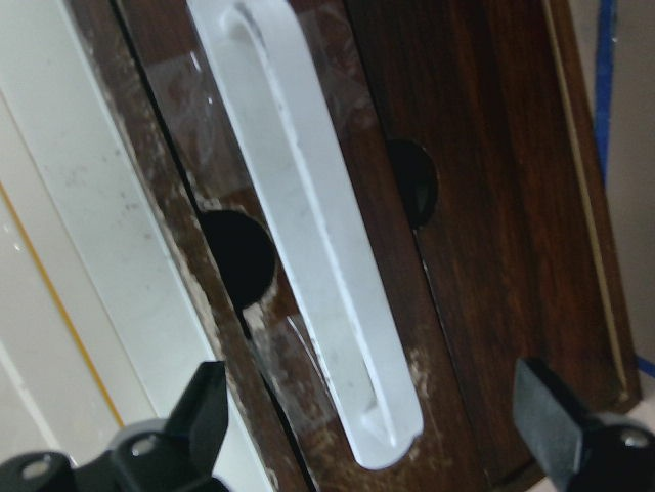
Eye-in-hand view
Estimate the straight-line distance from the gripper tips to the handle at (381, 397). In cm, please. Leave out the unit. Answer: 1.8
